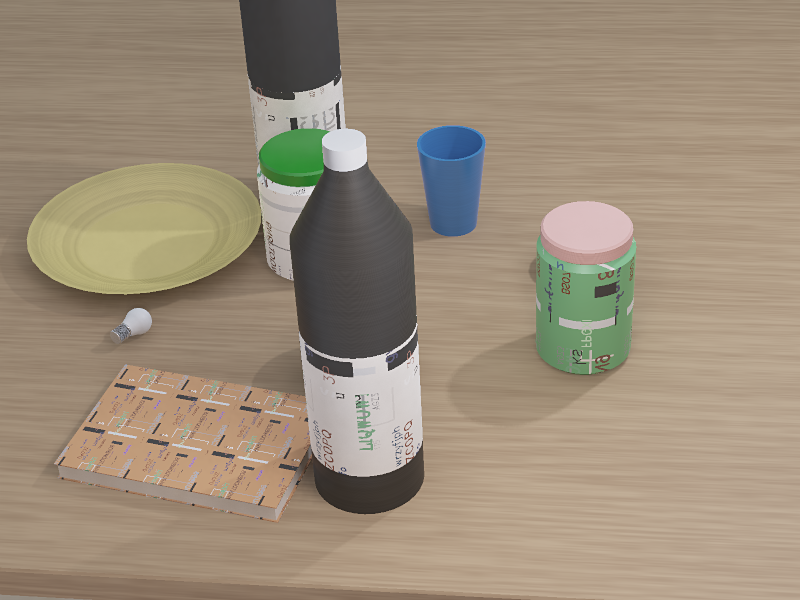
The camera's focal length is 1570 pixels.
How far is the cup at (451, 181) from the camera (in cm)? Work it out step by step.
True size ≈ 10.7 cm
Edges: (451, 125), (451, 236)
Size in the image = 236 - 125 = 111 px
Depth = focal length * true size / size in the image = 1570 * 10.7 / 111 = 151.3 cm
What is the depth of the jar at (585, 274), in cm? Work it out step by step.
True size ≈ 14.7 cm
Edges: (585, 201), (585, 374)
Size in the image = 374 - 201 = 173 px
Depth = focal length * true size / size in the image = 1570 * 14.7 / 173 = 133.4 cm
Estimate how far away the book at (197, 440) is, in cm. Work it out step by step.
True size ≈ 19.3 cm
Edges: (86, 418), (309, 463)
Size in the image = sqrt((309 - 86)^2 + (463 - 418)^2) = 227 px
Depth = focal length * true size / size in the image = 1570 * 19.3 / 227 = 133.5 cm
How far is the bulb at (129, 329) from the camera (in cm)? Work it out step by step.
True size ≈ 3.9 cm
Edges: (116, 343), (146, 312)
Size in the image = sqrt((146 - 116)^2 + (343 - 312)^2) = 43 px
Depth = focal length * true size / size in the image = 1570 * 3.9 / 43 = 142.4 cm
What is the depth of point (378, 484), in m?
1.202
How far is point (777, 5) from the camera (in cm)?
188.1
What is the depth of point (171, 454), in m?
1.261
